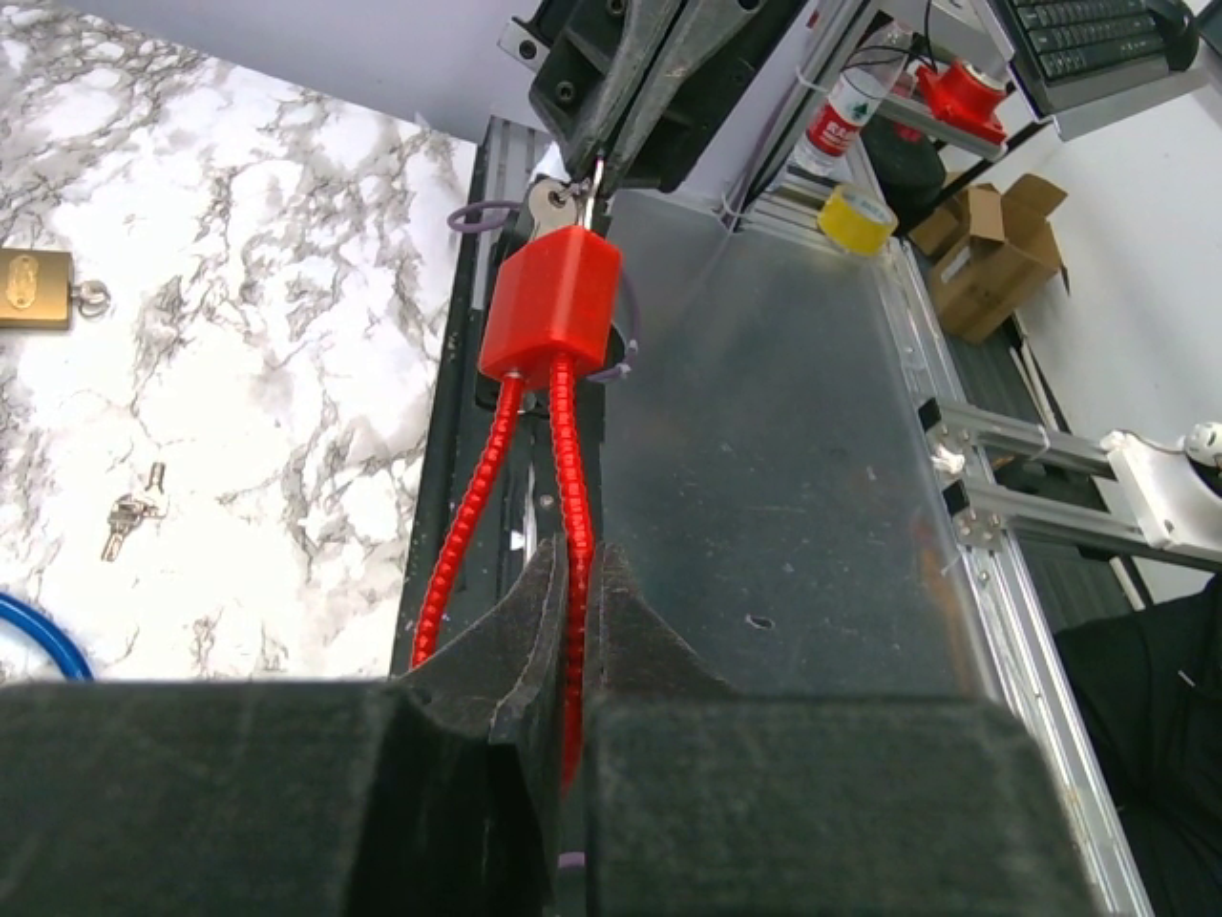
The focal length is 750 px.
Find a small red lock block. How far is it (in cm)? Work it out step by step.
Position in the image: (554, 297)
Edges: (535, 387), (571, 225)
Size in pixels = √((571 - 535)² + (387 - 225)²) = 166 px
Actual size ≈ 3.8 cm
Distance from the camera = focal length × actual size / size in pixels = 750 × 3.8 / 166 = 17.2 cm
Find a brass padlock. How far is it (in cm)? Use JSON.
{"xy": [35, 277], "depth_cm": 51.8}
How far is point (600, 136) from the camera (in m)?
0.189
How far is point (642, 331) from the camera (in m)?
0.740
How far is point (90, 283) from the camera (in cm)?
53.5
